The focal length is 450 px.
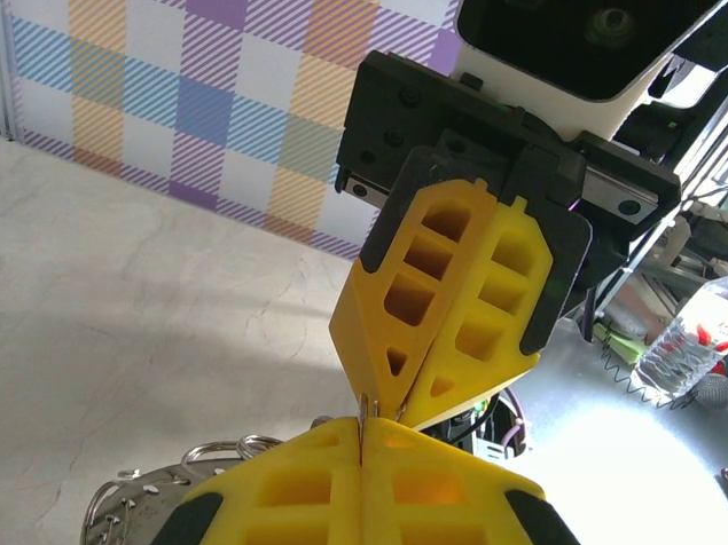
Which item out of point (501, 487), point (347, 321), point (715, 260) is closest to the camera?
point (501, 487)

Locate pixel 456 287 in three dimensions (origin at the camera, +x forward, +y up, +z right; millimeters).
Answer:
(109, -4, 22)

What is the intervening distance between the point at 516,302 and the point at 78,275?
0.528m

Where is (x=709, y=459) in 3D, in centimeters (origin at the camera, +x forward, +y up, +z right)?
(57.5, -23.9, 44.0)

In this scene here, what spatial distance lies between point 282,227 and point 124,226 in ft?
0.855

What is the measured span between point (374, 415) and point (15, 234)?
23.34 inches

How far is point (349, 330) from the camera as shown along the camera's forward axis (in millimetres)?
111

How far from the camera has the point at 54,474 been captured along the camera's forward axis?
0.327m

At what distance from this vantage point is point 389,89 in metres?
0.127

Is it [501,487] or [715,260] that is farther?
[715,260]

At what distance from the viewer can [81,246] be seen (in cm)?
54.0

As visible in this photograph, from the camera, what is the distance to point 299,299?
1.932ft

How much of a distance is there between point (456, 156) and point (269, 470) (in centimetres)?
9.0

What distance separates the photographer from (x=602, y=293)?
0.718m

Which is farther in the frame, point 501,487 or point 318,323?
point 318,323

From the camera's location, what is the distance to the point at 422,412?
0.338ft

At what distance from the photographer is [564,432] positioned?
0.535 meters

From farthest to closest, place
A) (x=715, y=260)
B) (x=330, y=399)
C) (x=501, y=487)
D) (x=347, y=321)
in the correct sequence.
(x=715, y=260) > (x=330, y=399) > (x=347, y=321) > (x=501, y=487)

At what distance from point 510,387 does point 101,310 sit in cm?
48.7

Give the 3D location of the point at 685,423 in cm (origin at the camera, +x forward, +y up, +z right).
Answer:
(62.3, -20.9, 44.5)

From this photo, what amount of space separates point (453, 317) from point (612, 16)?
0.070m

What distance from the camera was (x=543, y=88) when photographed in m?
0.127

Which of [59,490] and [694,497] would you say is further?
[694,497]
